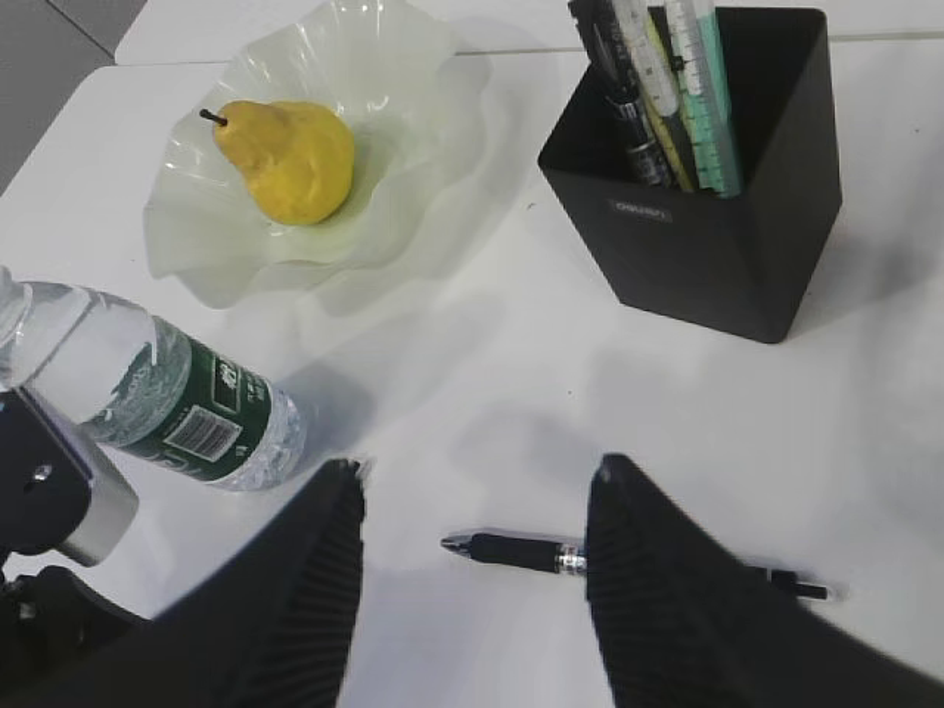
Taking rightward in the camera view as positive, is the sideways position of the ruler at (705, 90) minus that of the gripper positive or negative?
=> positive
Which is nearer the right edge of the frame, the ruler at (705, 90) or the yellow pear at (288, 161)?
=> the ruler
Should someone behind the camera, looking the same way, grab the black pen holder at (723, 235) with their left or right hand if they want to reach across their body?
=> left
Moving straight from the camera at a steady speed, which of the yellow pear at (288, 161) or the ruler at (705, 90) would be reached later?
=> the yellow pear
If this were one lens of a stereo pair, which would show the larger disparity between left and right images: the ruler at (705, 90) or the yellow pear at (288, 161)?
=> the ruler
